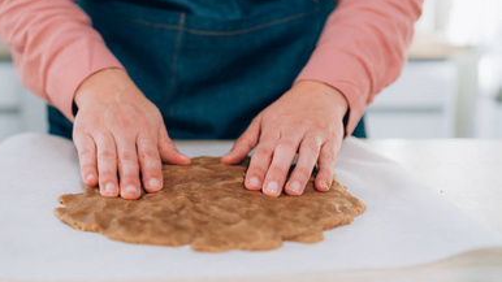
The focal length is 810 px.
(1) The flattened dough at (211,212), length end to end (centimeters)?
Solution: 32.0 cm
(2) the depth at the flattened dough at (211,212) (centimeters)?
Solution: 84.8 cm
